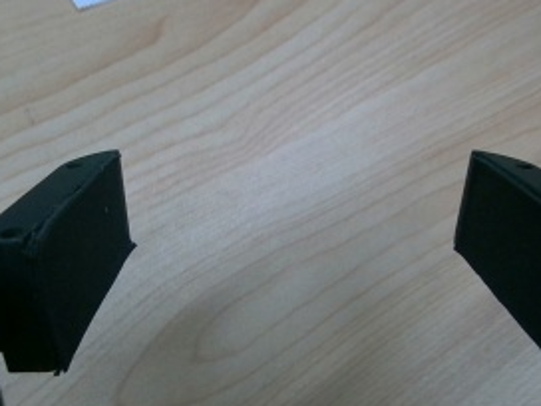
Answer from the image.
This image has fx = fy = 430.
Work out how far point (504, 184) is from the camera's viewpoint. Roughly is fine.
Estimated at 9 centimeters.
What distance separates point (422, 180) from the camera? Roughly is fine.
I'd estimate 14 centimeters.
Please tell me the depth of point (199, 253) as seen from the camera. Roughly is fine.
Maybe 13 centimeters.
